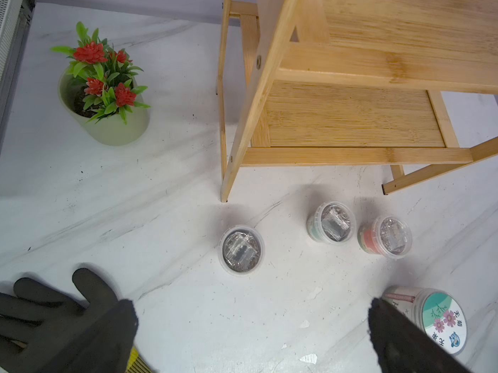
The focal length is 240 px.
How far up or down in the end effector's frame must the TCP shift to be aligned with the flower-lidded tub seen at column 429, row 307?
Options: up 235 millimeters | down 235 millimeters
down 235 millimeters
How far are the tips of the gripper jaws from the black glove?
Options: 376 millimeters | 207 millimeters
376 millimeters
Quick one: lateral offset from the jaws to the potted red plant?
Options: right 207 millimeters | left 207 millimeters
left 207 millimeters
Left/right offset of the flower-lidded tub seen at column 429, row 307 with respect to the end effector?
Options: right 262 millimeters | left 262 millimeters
right 262 millimeters
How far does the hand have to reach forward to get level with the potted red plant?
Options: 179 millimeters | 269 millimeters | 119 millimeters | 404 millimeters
269 millimeters
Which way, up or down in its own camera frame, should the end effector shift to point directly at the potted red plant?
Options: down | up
up
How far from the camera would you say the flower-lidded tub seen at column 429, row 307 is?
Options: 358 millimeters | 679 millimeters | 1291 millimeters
358 millimeters
